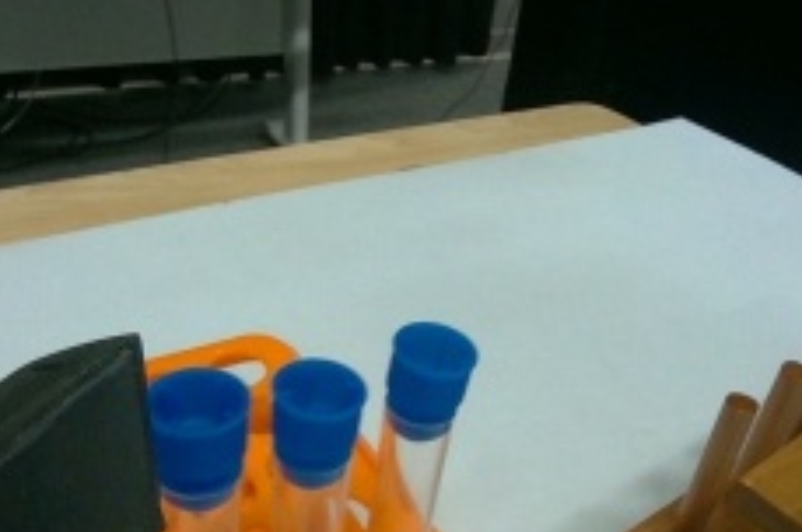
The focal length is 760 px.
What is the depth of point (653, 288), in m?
0.409
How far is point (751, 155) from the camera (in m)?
0.594
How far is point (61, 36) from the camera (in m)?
1.510
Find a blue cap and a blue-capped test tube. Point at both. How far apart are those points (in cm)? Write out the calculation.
Blue cap: at (201, 397), depth ≈ 12.0 cm
Blue-capped test tube: at (316, 386), depth ≈ 13.2 cm
Offset in the image plane ≈ 1.6 cm
Depth offset = 13.2 - 12.0 = 1.2 cm
Distance = √(offset in the image plane² + depth offset²) = √(1.6² + 1.2²) = 2.0 cm
